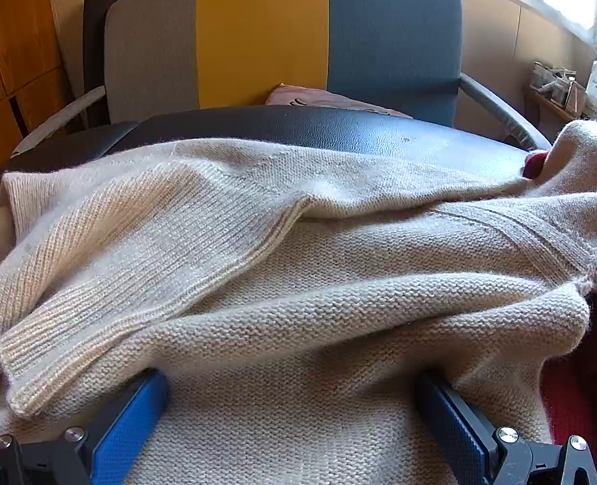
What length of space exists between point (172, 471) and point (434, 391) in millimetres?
101

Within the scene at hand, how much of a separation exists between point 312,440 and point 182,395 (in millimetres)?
54

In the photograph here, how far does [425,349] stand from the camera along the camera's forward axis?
3.65 inches

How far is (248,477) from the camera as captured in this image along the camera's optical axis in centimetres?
7.8

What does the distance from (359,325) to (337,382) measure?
0.091 feet

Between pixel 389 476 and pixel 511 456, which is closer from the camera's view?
pixel 511 456

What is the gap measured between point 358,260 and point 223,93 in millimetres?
833

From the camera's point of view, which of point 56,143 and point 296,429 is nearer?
point 296,429

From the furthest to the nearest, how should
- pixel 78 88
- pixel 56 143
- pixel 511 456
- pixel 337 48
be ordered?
pixel 78 88 → pixel 337 48 → pixel 56 143 → pixel 511 456

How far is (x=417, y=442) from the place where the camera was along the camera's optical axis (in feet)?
0.279

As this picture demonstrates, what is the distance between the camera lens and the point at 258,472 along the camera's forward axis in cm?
7.9

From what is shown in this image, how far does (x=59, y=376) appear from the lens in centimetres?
7.4

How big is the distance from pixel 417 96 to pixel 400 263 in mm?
749

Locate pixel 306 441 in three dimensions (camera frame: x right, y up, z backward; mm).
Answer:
(3, -71, -89)

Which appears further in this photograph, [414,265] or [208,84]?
[208,84]

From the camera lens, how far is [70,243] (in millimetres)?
127

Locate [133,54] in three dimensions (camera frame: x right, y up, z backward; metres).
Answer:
(-0.533, 0.652, -0.726)

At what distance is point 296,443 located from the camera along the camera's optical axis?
8.8 cm

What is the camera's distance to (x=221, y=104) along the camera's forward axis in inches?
31.84

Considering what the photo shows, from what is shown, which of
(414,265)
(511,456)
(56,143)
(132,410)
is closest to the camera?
(511,456)

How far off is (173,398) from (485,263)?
0.150 meters

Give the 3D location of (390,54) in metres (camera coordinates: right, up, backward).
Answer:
(0.240, 0.506, -0.641)

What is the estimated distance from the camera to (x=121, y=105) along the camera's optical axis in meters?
0.841
